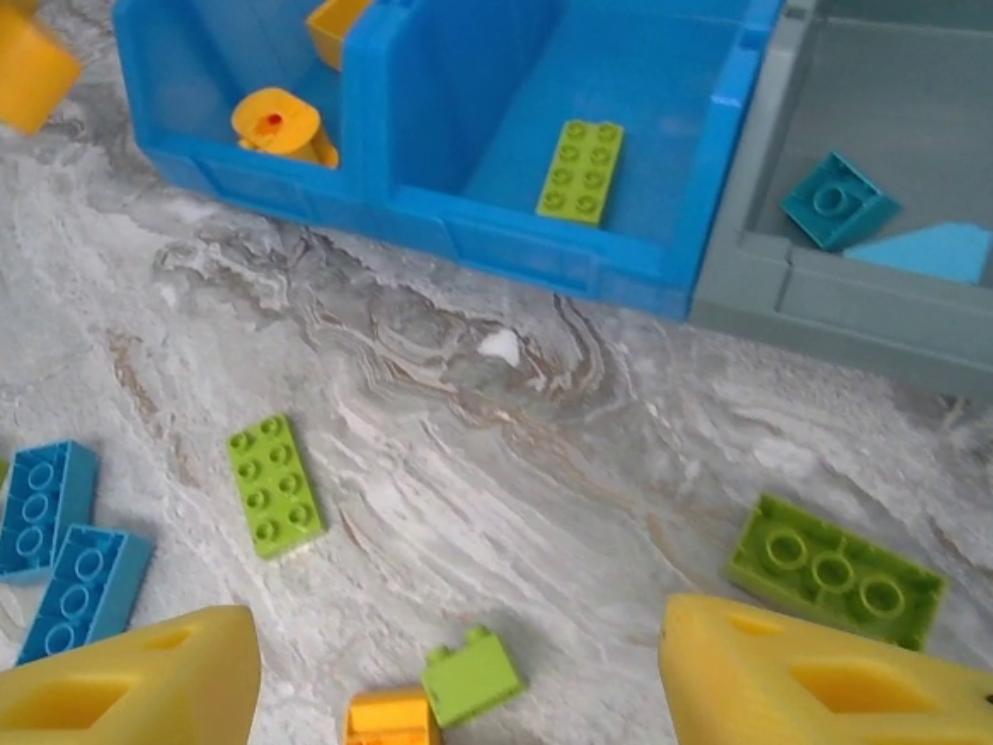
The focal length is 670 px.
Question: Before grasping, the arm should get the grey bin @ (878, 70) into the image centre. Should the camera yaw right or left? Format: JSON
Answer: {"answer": "right"}

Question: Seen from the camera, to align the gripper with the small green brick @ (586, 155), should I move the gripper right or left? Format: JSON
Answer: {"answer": "right"}

